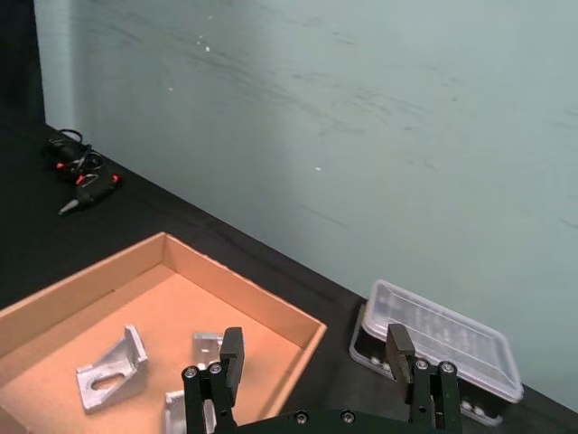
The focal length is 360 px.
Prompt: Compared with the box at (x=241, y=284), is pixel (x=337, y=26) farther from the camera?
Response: yes

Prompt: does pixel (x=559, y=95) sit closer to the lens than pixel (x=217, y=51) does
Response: yes

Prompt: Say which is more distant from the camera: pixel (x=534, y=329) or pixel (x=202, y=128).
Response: pixel (x=202, y=128)

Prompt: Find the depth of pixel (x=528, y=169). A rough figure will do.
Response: ~56 cm

